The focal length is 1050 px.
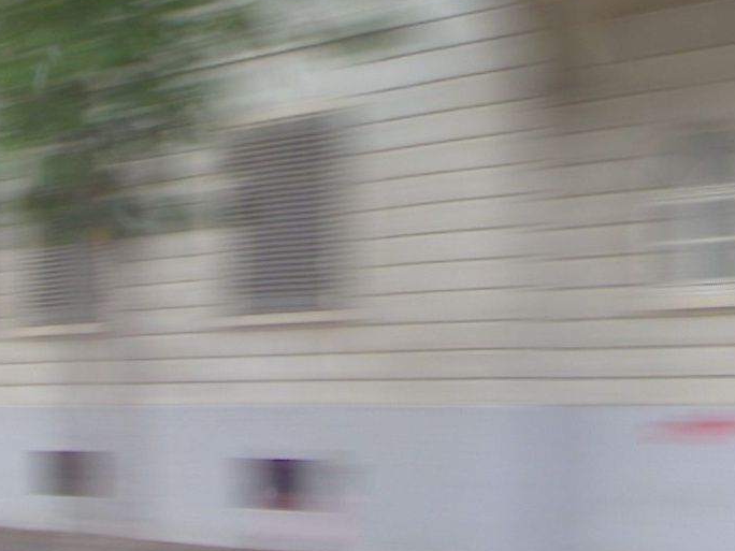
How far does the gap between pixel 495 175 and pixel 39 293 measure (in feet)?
16.8

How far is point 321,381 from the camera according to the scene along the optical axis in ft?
30.9

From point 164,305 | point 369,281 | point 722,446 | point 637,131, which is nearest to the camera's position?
point 722,446

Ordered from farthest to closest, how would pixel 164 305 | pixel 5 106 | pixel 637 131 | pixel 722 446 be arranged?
pixel 164 305 → pixel 637 131 → pixel 722 446 → pixel 5 106

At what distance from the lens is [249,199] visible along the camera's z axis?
10.1m

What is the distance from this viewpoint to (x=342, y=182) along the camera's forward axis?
9456mm

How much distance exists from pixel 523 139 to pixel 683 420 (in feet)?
8.07

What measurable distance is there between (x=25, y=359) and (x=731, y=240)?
693 centimetres

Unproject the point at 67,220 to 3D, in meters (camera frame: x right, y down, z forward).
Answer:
(-1.53, -0.27, 5.29)

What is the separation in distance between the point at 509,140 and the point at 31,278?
17.2 ft

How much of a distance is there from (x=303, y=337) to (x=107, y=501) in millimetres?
4362

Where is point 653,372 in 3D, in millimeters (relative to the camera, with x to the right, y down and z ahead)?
(2190, 740, 8483)

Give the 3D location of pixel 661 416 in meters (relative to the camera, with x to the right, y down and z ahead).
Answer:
(2.23, 1.06, 8.39)

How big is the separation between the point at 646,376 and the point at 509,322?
111cm

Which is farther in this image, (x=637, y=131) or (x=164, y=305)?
(x=164, y=305)

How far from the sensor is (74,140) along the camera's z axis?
5038 millimetres

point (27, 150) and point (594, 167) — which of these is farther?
point (594, 167)

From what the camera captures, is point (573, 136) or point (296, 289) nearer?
point (573, 136)

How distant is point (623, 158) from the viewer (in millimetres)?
8730

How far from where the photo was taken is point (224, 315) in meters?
9.86

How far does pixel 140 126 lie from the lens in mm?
5554

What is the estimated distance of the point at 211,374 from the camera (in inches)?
391

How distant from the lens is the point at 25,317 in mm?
10999
